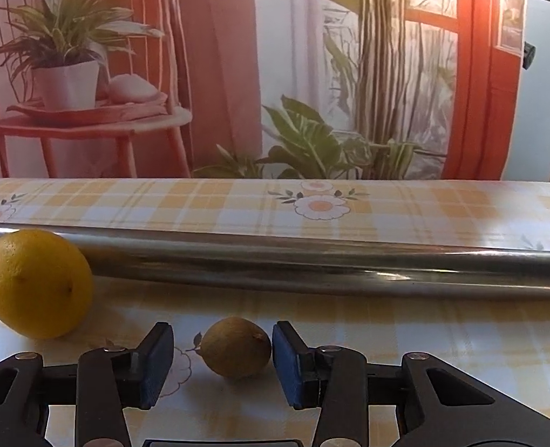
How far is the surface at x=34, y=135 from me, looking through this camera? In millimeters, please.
~655 mm
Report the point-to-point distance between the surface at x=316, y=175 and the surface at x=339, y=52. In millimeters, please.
~194 mm
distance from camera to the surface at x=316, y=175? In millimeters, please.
~624 mm
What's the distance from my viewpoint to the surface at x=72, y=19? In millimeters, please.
~525 mm
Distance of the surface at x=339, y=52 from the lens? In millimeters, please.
~518 mm
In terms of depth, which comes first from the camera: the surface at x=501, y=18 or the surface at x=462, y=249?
the surface at x=462, y=249
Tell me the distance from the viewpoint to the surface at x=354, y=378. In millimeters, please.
~83 mm
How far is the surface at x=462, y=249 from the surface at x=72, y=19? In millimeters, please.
~629 mm
